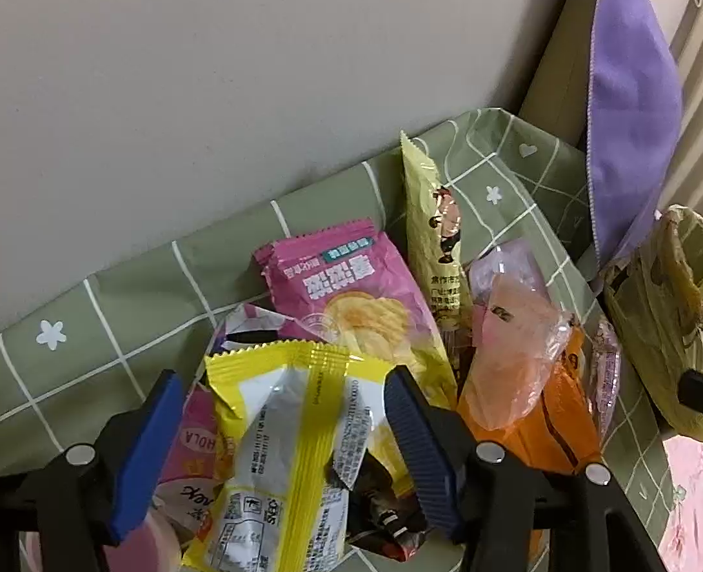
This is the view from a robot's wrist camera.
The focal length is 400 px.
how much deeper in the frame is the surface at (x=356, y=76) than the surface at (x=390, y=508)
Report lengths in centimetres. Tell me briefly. 2.4 cm, approximately.
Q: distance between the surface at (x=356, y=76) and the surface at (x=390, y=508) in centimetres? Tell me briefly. Estimated: 19.6 cm.
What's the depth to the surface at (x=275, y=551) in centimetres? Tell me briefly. The surface at (x=275, y=551) sits about 12.9 cm away.
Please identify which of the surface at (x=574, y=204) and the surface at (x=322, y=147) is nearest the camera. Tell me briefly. Pretty sure it's the surface at (x=322, y=147).
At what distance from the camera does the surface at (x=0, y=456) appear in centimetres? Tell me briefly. About 11.2 cm from the camera.
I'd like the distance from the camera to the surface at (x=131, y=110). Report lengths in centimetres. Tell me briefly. That's 11.1 cm.
